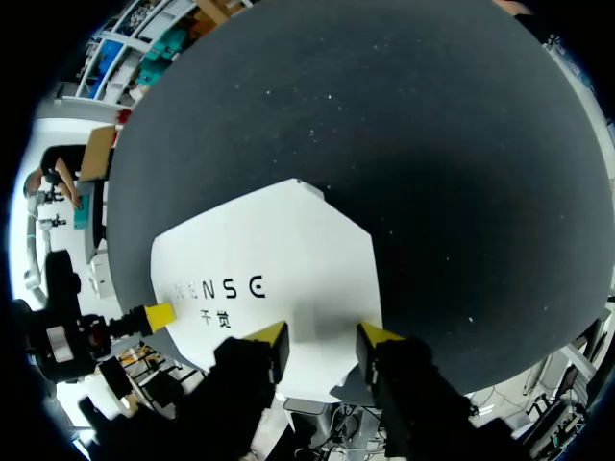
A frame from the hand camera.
Operator: Which object has the greater depth, pixel (328, 116) or pixel (229, 116)?
Robot: pixel (229, 116)
Operator: Please compute the straight-line distance between pixel (328, 116) and pixel (318, 229). (Unit: millimeters) Roughly is fine. Digits only.
Robot: 101
Operator: camera to pixel (407, 321) distance pls
(Unit: millimeters) Roughly is fine. Digits only.
Robot: 140
